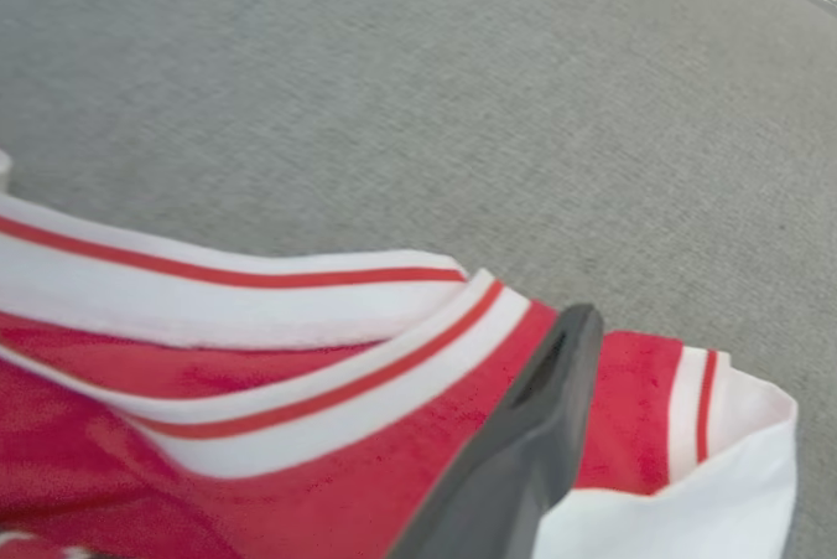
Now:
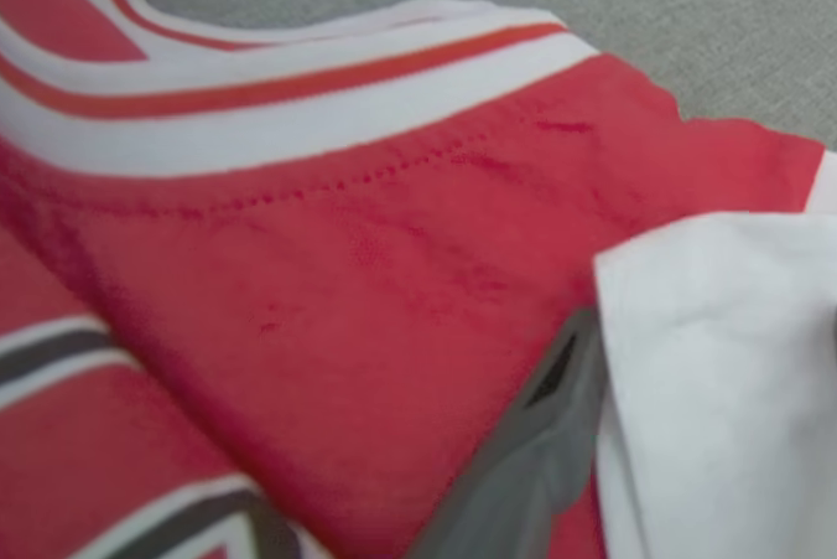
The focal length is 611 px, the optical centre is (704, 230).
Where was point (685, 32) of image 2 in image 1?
[148, 111]
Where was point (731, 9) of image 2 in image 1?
[209, 78]
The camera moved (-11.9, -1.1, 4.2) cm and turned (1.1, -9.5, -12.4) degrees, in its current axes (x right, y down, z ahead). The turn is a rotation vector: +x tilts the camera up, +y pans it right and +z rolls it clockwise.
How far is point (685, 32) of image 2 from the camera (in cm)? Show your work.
In image 1: (148, 111)
Lens distortion: too large to triangulate
Estimated depth ≈ 16.1 cm
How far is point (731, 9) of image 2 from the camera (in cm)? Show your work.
In image 1: (209, 78)
Lens distortion: too large to triangulate
Estimated depth ≈ 17.3 cm
